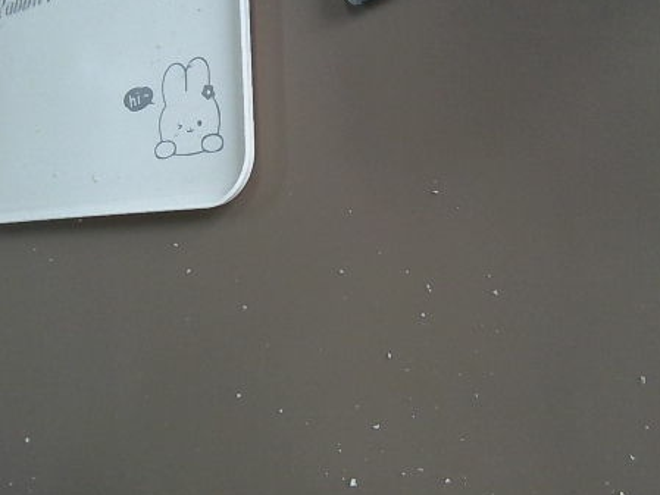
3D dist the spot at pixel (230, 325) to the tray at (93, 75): 214mm
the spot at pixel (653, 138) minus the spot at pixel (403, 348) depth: -70mm
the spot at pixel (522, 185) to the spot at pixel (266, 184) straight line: 157mm
